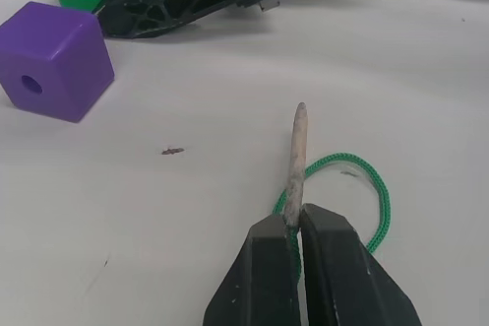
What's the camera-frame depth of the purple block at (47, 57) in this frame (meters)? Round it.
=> 0.13 m
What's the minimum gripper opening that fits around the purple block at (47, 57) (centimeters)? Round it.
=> 5 cm
